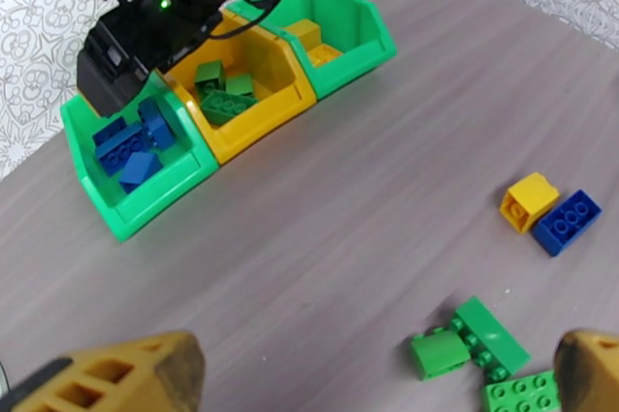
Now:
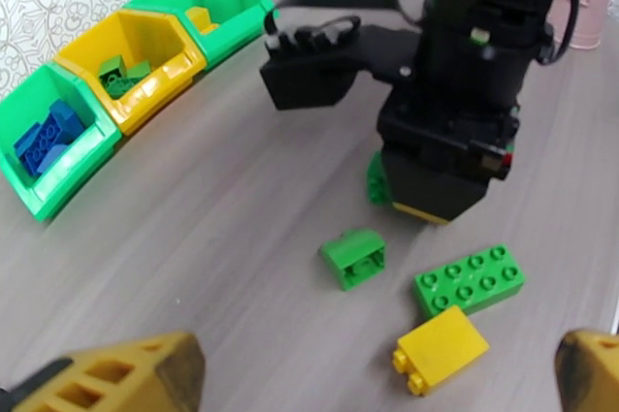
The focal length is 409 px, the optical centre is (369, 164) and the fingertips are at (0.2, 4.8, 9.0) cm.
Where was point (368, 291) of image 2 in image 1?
[442, 384]
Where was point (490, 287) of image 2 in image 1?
[544, 406]
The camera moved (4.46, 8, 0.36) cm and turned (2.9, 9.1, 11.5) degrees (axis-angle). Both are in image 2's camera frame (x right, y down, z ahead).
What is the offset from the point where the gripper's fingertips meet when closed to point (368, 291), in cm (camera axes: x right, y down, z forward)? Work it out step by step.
In image 1: (442, 384)
Lens distortion: too large to triangulate
Depth ≈ 25.1 cm
Right of the camera ≈ -0.1 cm
Down from the camera ≈ 8.1 cm
Offset = (right, down, depth) - fingertips = (-0.1, 8.1, 25.1) - (0.2, 4.8, 9.0) = (-0.3, 3.3, 16.1) cm
Would the fingertips close on that exact spot? no
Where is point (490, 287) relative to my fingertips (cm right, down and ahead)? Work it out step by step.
In image 1: (544, 406)
Lens distortion: too large to triangulate
Depth ≈ 22.4 cm
Right of the camera ≈ 7.1 cm
Down from the camera ≈ 7.2 cm
Offset = (right, down, depth) - fingertips = (7.1, 7.2, 22.4) - (0.2, 4.8, 9.0) = (6.9, 2.4, 13.4) cm
Would the fingertips close on that exact spot? no
